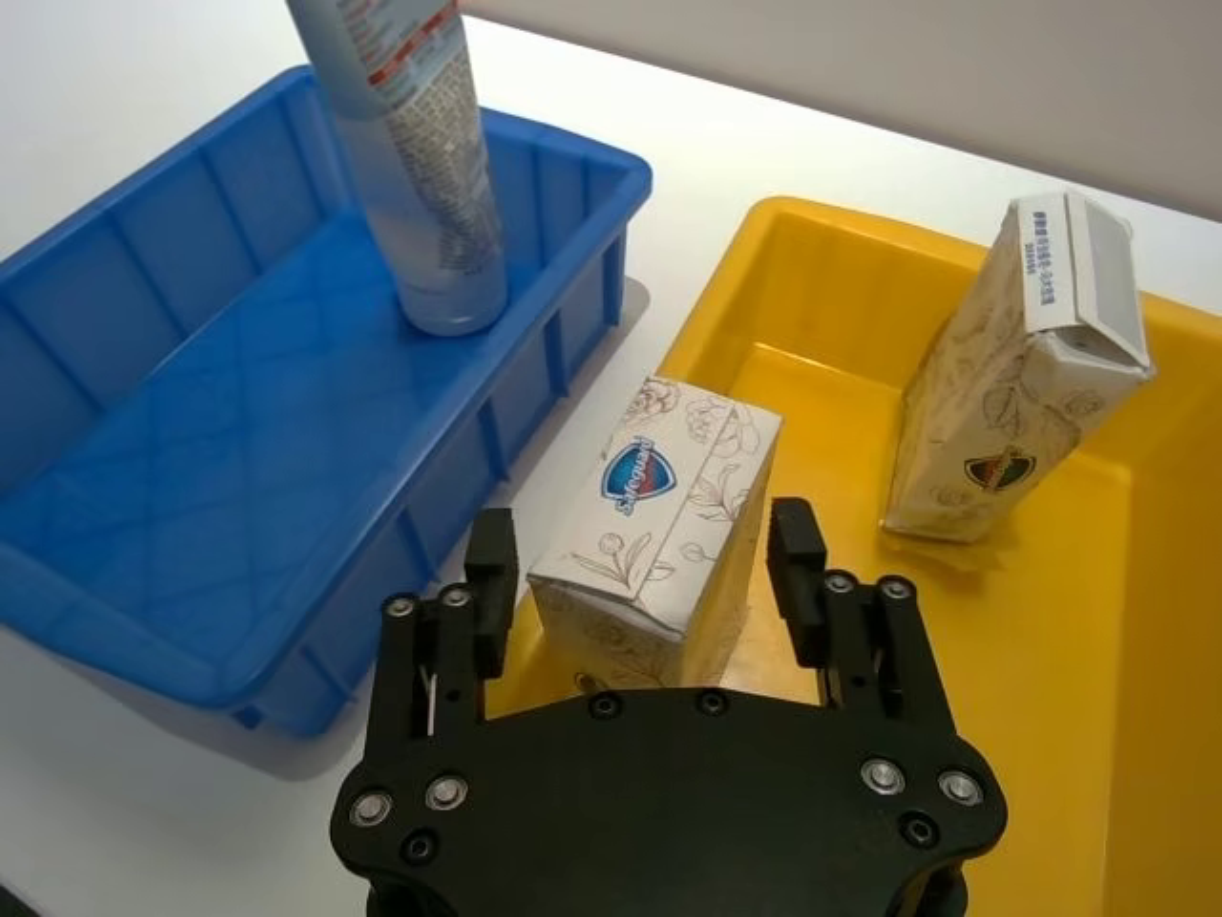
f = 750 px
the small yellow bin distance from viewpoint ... 25.0 centimetres.
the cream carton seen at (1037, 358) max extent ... 10.9 centimetres.
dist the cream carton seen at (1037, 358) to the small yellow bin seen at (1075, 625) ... 11.3 centimetres.
